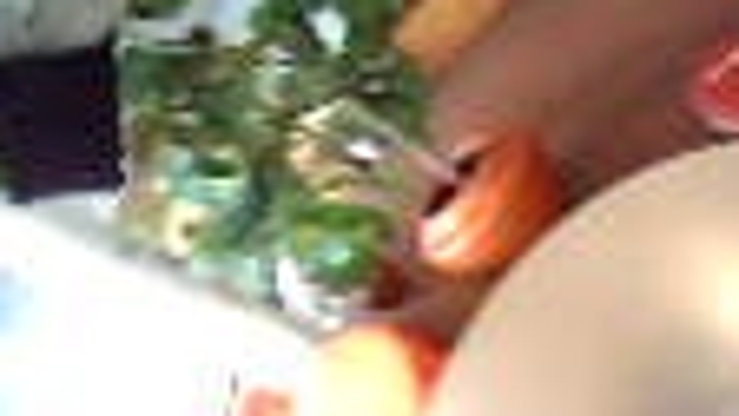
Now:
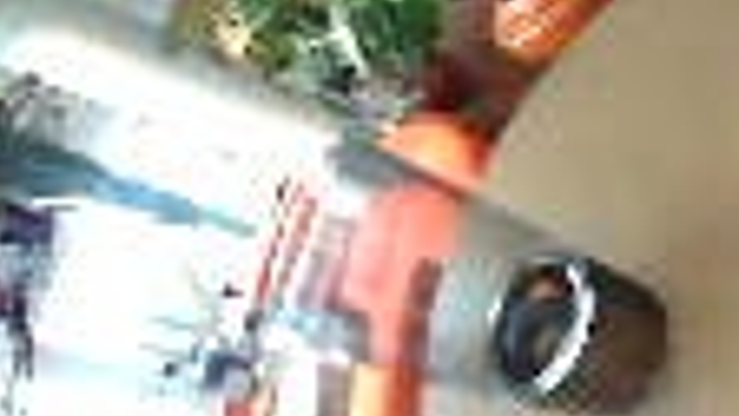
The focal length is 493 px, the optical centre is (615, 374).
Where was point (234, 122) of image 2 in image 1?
[189, 327]
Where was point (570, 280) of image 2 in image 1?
out of view
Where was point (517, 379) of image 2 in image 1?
out of view
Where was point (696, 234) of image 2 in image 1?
out of view
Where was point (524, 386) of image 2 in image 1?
out of view
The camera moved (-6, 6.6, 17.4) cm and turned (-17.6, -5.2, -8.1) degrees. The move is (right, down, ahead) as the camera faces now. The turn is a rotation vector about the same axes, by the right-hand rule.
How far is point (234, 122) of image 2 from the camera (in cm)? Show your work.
Match in image 1: (189, 327)
Lens distortion: too large to triangulate
Depth by eye ≈ 199.8 cm
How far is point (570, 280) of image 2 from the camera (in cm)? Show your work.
Match in image 1: out of view, so can't triangulate
Depth by eye ≈ 32.0 cm
